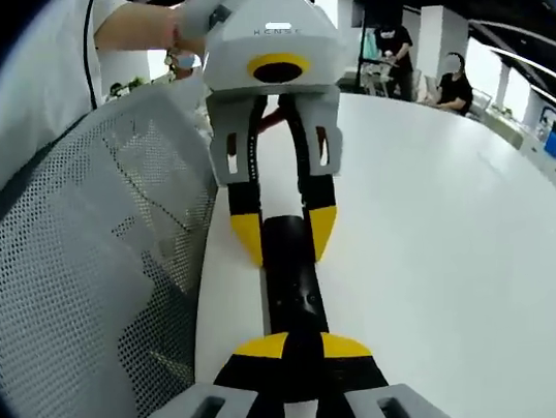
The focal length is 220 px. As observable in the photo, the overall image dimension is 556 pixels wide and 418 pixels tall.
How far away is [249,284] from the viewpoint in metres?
0.166

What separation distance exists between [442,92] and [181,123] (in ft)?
9.394

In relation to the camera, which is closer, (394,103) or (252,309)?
(252,309)

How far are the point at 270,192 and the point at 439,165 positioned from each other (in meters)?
0.304

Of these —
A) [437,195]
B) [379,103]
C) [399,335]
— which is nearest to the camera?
[399,335]

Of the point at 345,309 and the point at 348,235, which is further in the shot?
the point at 348,235

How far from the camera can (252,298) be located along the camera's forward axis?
0.513 ft

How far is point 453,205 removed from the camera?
0.732ft

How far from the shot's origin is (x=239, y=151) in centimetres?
14.8

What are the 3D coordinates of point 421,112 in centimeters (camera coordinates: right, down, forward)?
(49.0, -35.8, 59.4)

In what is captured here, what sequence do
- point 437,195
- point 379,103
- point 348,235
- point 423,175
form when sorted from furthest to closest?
point 379,103 → point 423,175 → point 437,195 → point 348,235

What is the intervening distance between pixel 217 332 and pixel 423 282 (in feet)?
0.570

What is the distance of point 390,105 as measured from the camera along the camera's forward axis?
616mm

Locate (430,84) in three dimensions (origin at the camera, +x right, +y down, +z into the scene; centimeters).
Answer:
(199.7, -178.6, 207.4)

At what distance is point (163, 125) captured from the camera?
0.235 meters

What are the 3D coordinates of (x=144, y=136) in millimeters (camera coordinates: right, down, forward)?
(-155, -86, 207)

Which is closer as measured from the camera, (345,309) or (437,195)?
(345,309)

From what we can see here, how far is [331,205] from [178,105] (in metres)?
0.250

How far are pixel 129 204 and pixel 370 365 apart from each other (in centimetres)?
22.0

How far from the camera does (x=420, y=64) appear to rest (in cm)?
242.4

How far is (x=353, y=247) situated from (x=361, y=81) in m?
2.110

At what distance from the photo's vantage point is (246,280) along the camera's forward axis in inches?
6.65

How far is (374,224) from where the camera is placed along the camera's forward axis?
0.207 metres
